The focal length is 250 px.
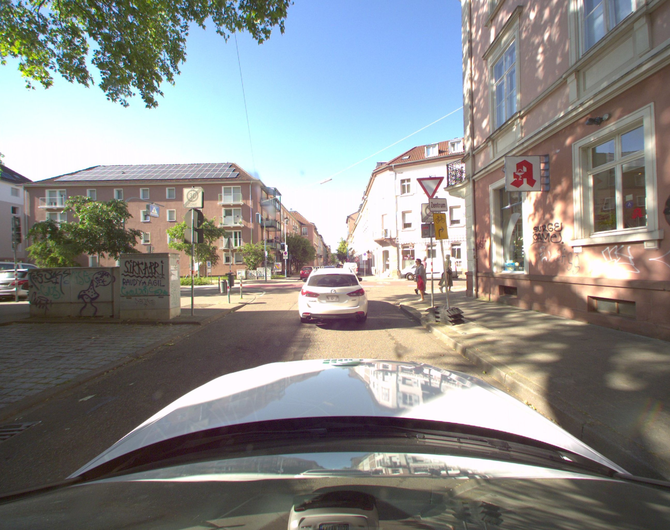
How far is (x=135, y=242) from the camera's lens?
44.5 feet

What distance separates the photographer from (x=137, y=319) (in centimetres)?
699

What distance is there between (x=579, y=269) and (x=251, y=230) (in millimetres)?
31332

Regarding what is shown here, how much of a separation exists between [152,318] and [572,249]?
1053cm

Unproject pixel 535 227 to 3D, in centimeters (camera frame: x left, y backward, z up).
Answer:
(-487, -623, 89)

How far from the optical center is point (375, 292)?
1329 cm

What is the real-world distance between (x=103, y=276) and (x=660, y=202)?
12290 millimetres

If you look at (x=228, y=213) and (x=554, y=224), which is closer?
(x=554, y=224)

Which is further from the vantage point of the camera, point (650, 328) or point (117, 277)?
point (117, 277)

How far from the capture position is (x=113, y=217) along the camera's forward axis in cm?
1300

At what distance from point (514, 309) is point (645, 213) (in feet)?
10.5

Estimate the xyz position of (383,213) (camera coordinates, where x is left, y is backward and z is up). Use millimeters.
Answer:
(-5033, -28730, 5623)

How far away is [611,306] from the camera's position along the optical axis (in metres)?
4.60

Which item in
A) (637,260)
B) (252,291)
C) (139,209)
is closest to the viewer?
(637,260)

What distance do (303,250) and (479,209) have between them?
116 feet

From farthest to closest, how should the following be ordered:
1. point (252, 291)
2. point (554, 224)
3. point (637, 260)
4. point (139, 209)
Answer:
point (139, 209) > point (252, 291) > point (554, 224) > point (637, 260)

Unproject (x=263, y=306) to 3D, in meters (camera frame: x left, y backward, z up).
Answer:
(2.89, -9.54, -1.62)

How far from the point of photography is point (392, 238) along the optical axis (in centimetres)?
2764

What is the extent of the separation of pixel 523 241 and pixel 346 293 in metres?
4.95

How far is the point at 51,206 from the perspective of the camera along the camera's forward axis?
105 ft

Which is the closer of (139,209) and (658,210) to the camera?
(658,210)

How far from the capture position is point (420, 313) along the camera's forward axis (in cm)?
721

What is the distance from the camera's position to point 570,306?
531 cm
